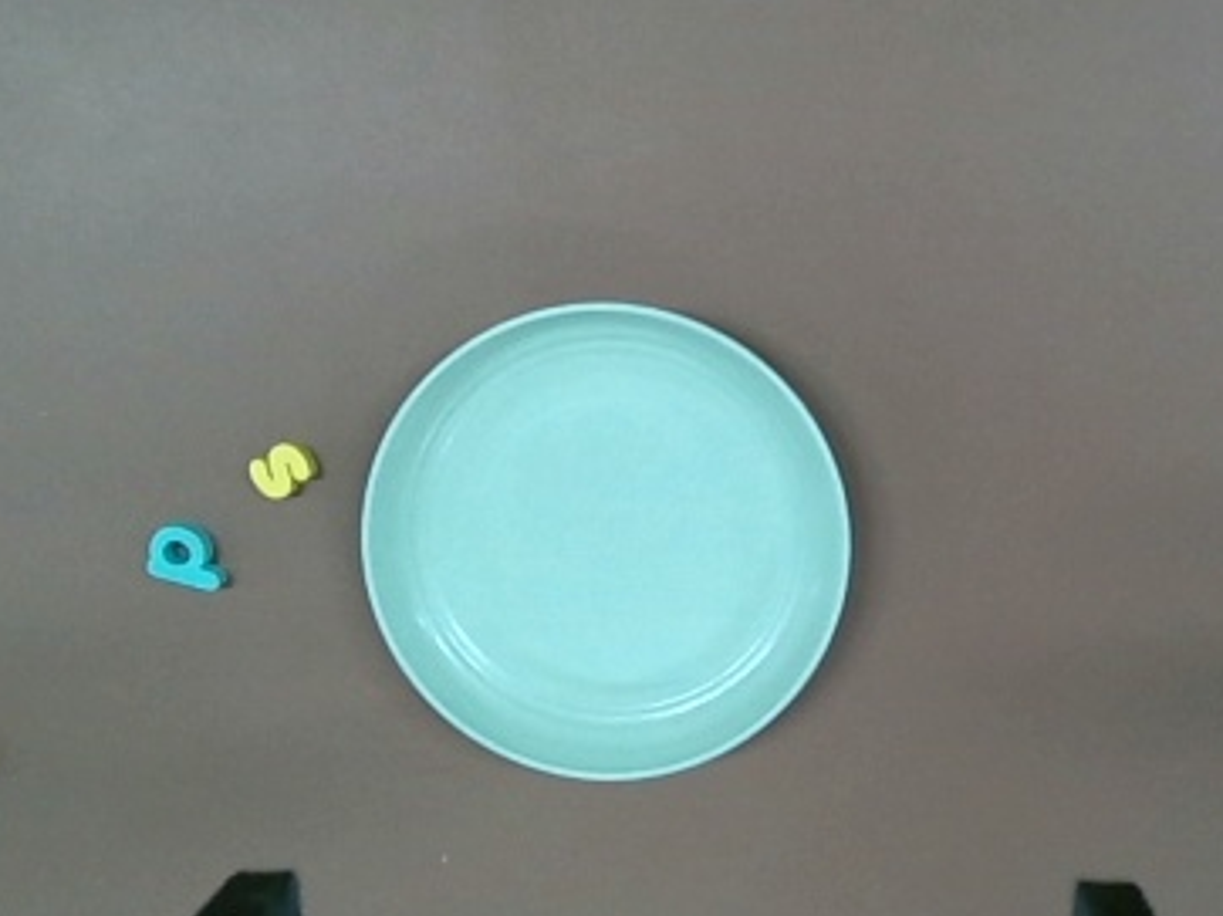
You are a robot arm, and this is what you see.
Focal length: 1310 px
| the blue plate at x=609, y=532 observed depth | 22 in. |
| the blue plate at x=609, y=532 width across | 8 in. |
